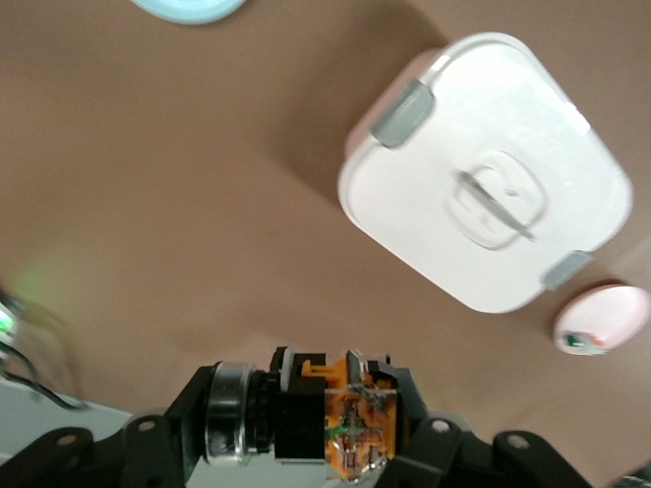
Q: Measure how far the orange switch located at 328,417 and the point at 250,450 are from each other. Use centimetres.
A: 2.7 centimeters
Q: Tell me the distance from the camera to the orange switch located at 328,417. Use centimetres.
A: 12.5 centimeters
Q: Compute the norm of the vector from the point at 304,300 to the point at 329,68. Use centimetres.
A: 37.3 centimeters
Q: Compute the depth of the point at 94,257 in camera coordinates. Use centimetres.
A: 59.7 centimeters
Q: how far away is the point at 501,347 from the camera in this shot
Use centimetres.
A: 81.3 centimeters
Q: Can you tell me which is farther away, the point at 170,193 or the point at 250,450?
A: the point at 170,193
